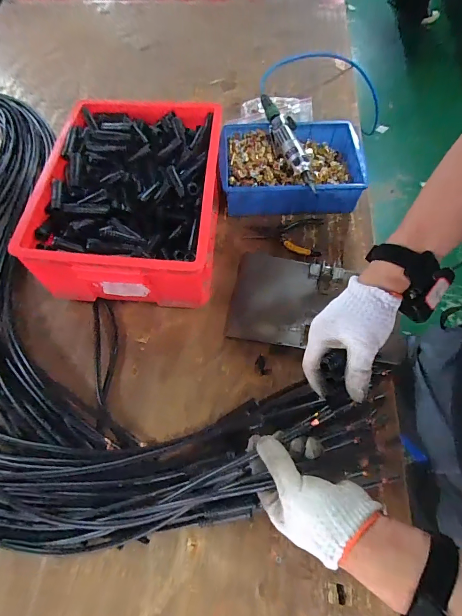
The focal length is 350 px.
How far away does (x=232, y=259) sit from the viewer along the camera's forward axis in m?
0.69

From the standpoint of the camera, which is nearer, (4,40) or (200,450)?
(200,450)

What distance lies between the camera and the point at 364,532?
12.35 inches

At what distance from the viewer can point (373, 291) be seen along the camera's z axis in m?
0.38

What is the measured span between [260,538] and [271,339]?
0.971 ft

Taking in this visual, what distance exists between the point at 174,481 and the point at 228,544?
0.378 ft

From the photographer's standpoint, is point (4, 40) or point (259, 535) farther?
point (4, 40)

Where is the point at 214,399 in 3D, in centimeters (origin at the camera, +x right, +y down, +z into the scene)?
(-2.6, 15.2, 57.2)

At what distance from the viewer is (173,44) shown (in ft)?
3.60

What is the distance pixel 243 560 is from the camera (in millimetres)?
467

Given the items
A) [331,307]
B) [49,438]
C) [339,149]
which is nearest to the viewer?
[331,307]

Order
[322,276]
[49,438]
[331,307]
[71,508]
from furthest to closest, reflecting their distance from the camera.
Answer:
1. [322,276]
2. [49,438]
3. [71,508]
4. [331,307]

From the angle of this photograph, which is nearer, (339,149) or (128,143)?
(128,143)

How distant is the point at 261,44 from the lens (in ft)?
3.85

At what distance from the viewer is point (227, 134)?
0.76m

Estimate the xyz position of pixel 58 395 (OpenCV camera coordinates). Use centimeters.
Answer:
(-28.1, 14.3, 56.8)

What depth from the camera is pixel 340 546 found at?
310 mm

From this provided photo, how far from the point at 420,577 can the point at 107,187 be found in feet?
2.18

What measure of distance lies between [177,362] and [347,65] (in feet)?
3.33

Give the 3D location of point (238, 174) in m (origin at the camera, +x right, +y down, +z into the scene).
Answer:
(0.016, -0.273, 0.707)

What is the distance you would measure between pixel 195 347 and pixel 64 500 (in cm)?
28.7

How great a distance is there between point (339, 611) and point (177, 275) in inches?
19.84

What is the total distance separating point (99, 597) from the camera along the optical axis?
0.46 m
